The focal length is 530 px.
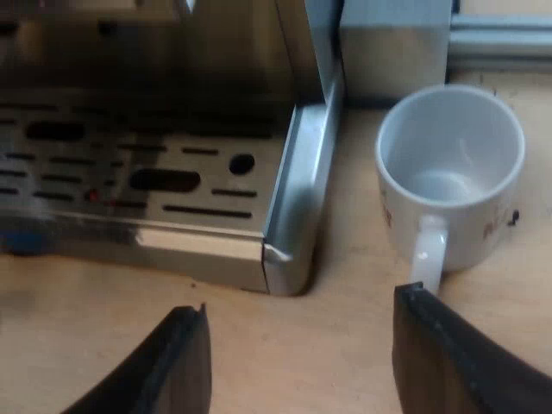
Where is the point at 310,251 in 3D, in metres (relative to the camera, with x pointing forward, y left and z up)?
(0.364, -0.018, -0.024)

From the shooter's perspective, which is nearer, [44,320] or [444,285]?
[444,285]

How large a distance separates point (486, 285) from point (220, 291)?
0.19 meters

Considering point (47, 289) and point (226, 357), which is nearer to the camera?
point (226, 357)

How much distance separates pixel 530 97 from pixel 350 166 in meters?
0.15

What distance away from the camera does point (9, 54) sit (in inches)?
16.12

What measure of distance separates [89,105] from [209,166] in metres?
0.13

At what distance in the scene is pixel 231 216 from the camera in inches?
14.06

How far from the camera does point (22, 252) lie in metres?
0.45

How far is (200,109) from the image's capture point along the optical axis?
1.338 ft

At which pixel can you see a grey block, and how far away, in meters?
(392, 47), 0.386 meters

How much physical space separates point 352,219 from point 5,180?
27.2cm

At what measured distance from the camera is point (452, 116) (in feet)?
1.09

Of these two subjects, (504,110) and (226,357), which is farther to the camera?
(226,357)

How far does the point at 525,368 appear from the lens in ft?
0.28

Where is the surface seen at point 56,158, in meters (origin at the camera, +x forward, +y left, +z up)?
(0.416, 0.178, 0.046)

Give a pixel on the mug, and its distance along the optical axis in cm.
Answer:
[454, 172], 38.1 cm

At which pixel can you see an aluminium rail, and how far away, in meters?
(500, 43), 0.403 meters

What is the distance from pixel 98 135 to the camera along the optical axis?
0.42 m

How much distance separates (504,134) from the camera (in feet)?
1.02
